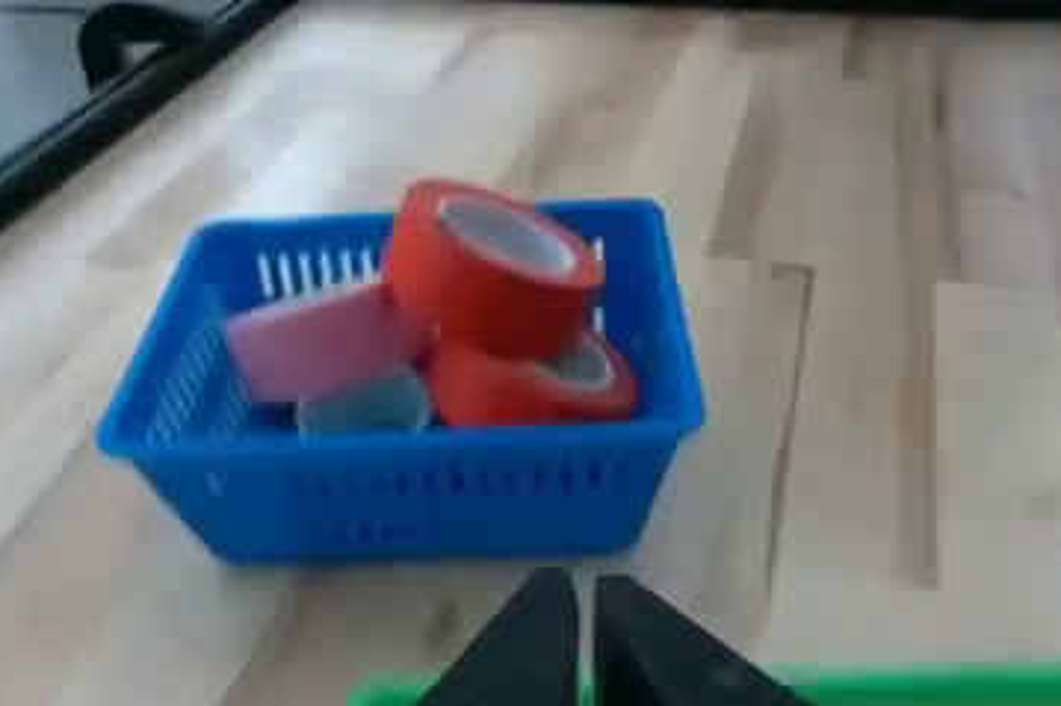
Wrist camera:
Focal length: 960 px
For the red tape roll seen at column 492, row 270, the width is 6 cm.
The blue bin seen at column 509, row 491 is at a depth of 25 cm.
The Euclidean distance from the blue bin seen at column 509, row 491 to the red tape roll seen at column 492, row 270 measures 6 cm.
